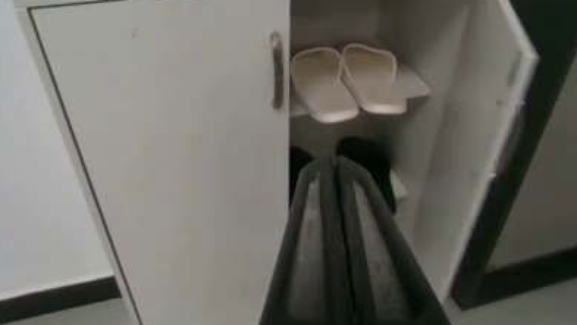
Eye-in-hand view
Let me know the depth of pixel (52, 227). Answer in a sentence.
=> It's about 99.7 cm away.
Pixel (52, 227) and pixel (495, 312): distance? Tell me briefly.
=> About 105.3 cm, straight-line.
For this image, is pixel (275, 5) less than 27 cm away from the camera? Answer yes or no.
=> no
